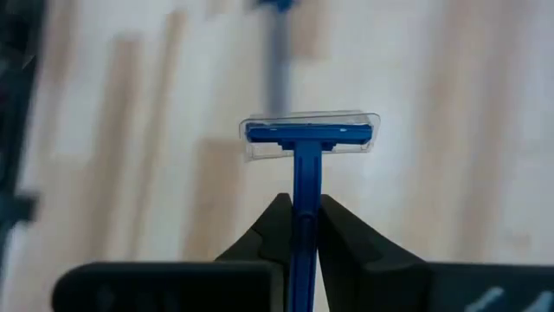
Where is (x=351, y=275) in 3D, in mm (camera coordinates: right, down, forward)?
(17, 27, 64)

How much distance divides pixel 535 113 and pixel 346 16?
172 millimetres

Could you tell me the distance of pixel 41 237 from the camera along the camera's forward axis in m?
0.233

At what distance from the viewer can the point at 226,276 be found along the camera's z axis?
35 mm

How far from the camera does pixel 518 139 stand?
0.227 m

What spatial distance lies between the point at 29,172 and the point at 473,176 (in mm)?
365

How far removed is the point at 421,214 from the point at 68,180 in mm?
291

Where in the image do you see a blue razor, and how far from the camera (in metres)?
[305, 147], 0.087 metres

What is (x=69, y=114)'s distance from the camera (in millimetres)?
232

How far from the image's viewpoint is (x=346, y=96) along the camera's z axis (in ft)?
0.749

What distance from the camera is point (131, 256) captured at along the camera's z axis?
232mm

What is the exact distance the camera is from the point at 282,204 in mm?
95

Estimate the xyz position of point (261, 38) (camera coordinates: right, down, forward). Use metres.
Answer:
(-0.013, -0.096, 0.229)

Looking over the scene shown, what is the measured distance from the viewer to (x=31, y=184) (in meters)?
0.232

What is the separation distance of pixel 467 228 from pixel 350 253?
8.54 inches
